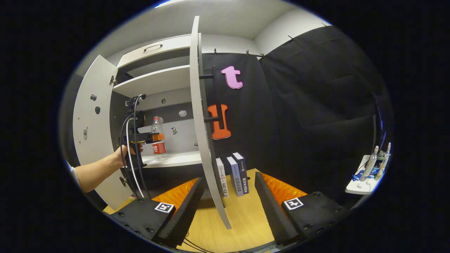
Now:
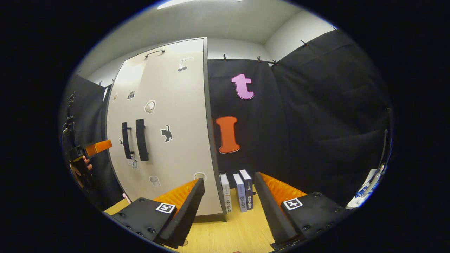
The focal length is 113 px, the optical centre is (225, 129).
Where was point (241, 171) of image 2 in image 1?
[234, 154]
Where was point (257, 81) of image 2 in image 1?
[246, 72]
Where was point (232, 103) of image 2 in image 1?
[222, 92]
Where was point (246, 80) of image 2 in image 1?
[235, 72]
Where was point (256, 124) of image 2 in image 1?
[246, 112]
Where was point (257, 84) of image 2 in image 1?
[246, 75]
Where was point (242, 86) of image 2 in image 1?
[232, 77]
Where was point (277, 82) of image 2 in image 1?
[265, 74]
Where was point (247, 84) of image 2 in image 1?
[236, 75]
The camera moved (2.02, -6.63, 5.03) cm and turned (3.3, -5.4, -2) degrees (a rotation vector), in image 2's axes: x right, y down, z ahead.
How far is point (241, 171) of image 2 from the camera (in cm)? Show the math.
Same point in image 1: (234, 154)
Lens distortion: too large to triangulate
Estimated depth: about 66.3 cm
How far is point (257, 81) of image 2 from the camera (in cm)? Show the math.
Same point in image 1: (246, 72)
Lens distortion: too large to triangulate
Estimated depth: about 104.2 cm
